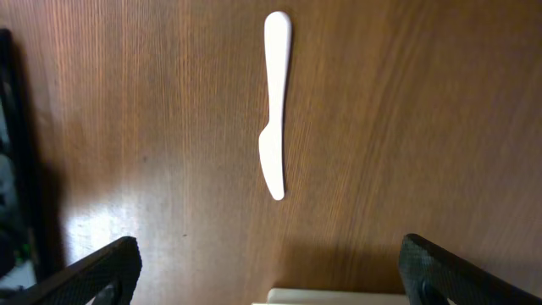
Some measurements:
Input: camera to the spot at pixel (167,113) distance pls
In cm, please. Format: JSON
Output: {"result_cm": 25.6}
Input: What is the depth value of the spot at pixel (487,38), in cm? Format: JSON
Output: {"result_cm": 24.5}
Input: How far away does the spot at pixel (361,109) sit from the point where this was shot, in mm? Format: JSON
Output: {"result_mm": 261}
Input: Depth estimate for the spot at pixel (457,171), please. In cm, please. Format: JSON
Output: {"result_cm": 28.8}
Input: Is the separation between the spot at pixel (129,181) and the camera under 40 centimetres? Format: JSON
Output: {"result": true}
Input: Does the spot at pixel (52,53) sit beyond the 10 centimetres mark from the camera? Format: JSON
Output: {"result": true}
